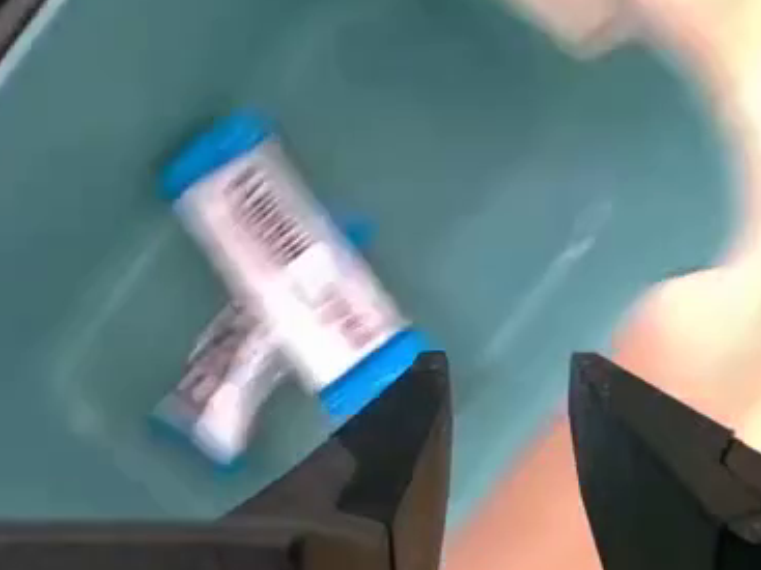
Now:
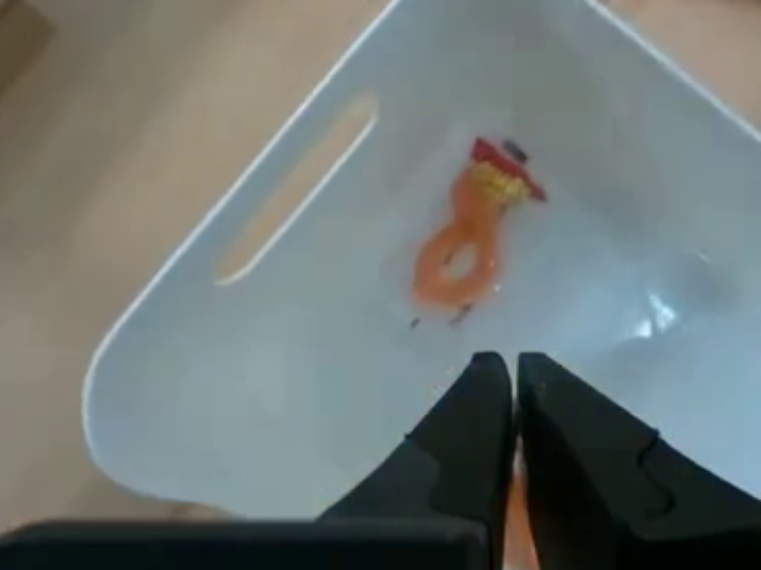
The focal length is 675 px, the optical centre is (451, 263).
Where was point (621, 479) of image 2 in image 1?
on the gripper
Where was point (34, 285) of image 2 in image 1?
out of view
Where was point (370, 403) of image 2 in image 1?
out of view
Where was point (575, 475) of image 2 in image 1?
on the gripper
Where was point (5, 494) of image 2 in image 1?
out of view
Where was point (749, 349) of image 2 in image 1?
out of view
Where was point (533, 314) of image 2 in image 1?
out of view
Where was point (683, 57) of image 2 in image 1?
out of view
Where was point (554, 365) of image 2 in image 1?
on the gripper
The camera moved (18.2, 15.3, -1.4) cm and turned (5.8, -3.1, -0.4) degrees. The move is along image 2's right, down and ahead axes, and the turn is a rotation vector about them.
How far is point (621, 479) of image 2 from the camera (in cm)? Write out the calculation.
Same point in image 1: it moves with the camera, so can't triangulate
Estimated depth ≈ 6.5 cm
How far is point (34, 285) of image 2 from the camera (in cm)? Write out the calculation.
Same point in image 1: out of view, so can't triangulate
Estimated depth ≈ 22.6 cm
